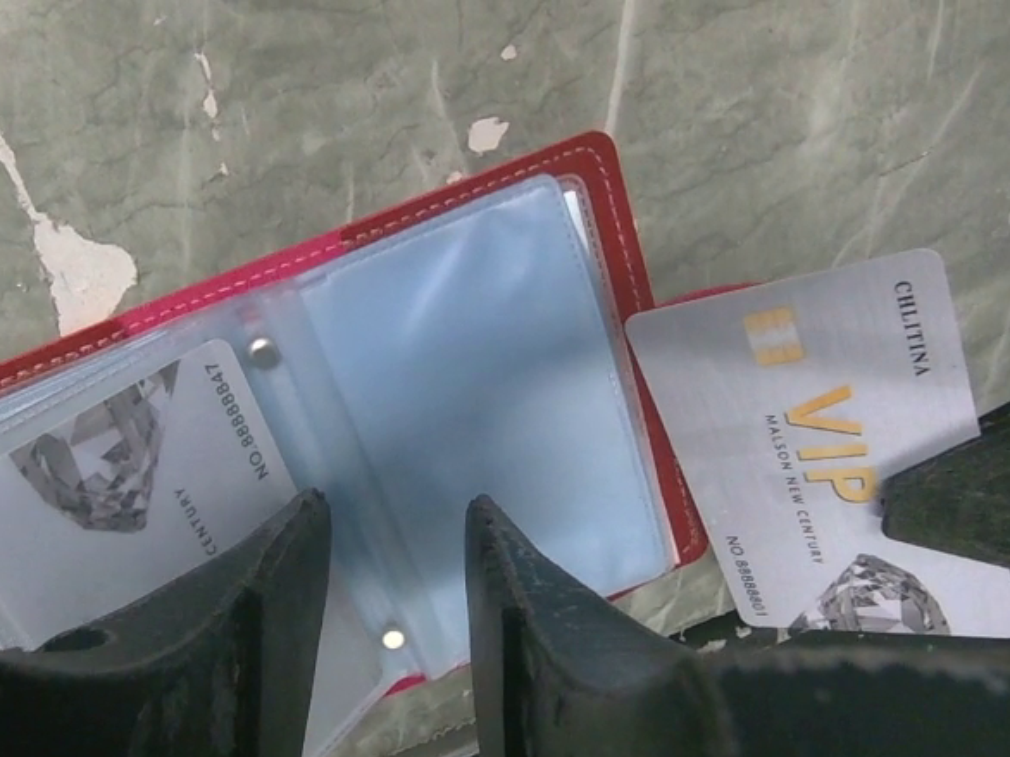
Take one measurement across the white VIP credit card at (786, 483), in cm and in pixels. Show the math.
True span ≈ 5.0 cm
Endpoints: (696, 504), (953, 445)
Span in the image = √((953 − 696)² + (504 − 445)²) = 264 px
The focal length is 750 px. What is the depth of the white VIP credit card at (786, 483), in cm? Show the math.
Distance from the camera = focal length × true span ÷ span in the image = 750 × 5.0 ÷ 264 = 14.2 cm
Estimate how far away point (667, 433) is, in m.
0.161
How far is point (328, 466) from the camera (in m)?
0.147
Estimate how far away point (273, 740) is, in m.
0.096
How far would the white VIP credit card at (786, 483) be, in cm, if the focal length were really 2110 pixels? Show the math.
Distance from the camera = focal length × true span ÷ span in the image = 2110 × 5.0 ÷ 264 = 40.0 cm
